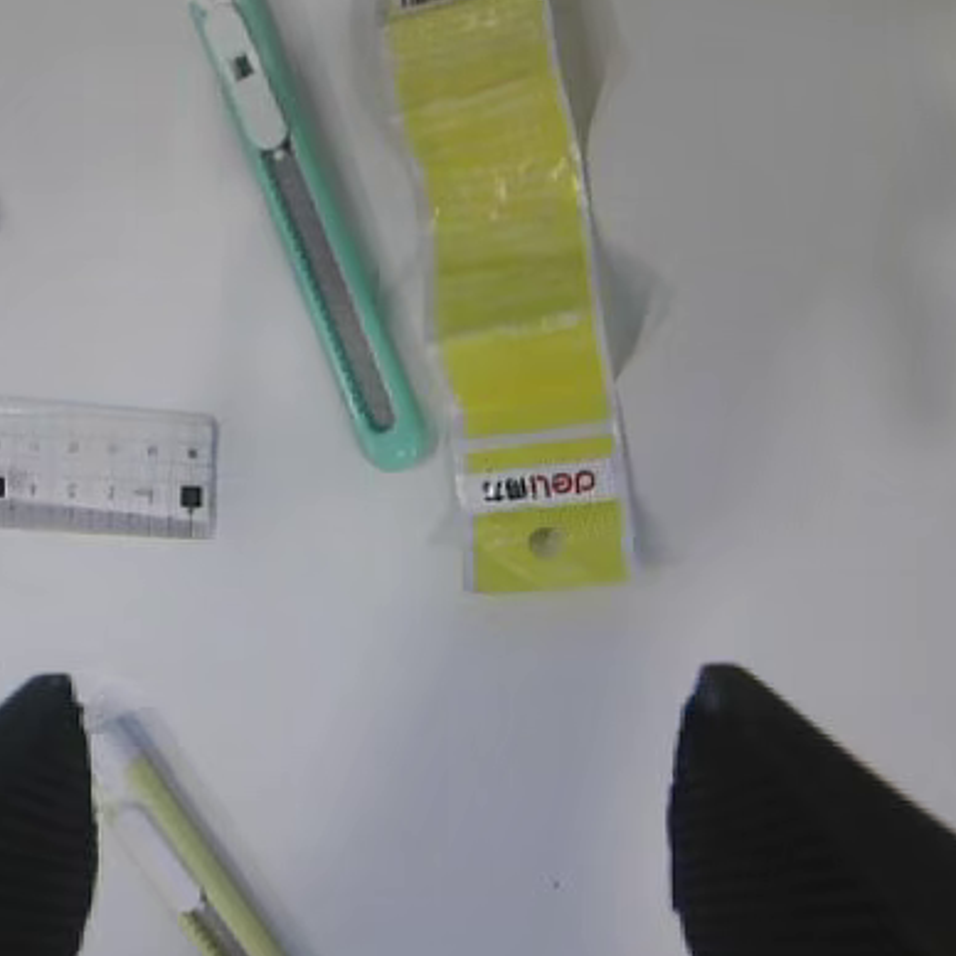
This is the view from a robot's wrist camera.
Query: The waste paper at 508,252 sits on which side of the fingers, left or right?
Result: Right.
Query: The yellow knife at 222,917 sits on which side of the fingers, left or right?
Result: Left.
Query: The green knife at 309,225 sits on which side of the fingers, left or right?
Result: Left.
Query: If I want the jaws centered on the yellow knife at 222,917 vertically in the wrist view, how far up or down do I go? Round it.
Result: 15 centimeters down.
